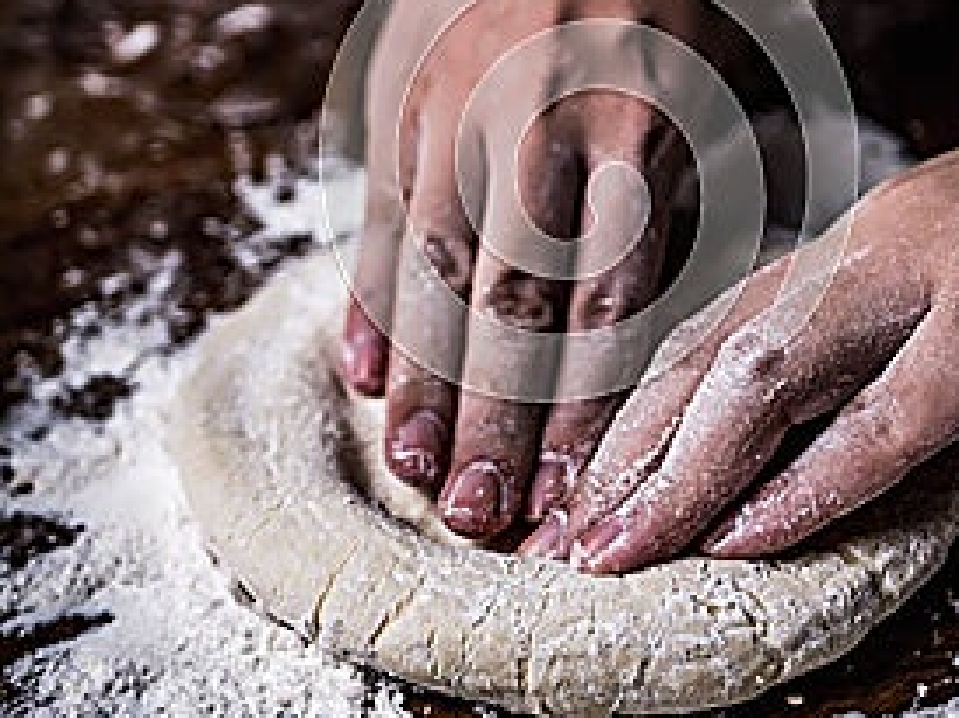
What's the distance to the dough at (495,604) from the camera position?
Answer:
approx. 880 millimeters
